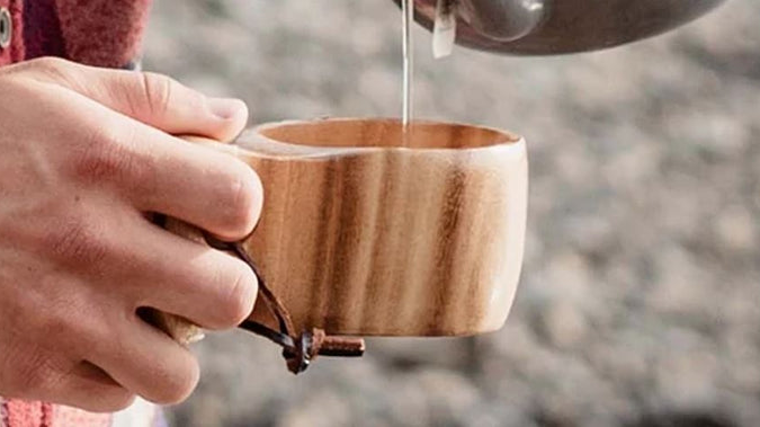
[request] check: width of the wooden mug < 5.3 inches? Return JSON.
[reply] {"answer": true}
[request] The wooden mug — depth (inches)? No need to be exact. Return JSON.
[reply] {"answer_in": 39}
